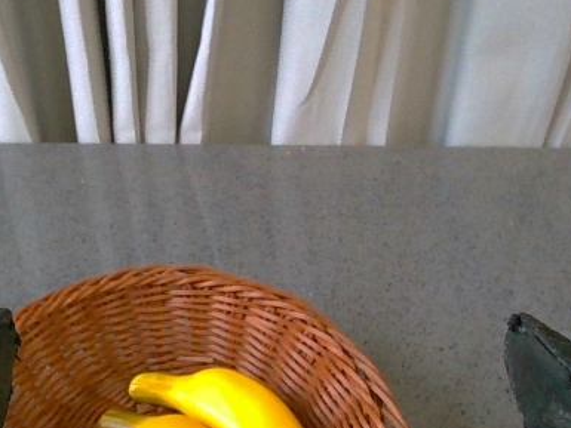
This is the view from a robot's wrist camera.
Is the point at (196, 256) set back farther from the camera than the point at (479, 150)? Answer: Nope
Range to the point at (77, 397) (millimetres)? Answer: 338 millimeters
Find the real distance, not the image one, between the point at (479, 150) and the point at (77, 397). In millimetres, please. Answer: 487 millimeters
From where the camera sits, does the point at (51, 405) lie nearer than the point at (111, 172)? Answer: Yep
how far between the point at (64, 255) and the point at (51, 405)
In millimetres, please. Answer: 168 millimeters
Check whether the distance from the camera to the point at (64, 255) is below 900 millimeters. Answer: Yep
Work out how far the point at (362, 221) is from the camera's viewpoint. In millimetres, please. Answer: 535 millimeters
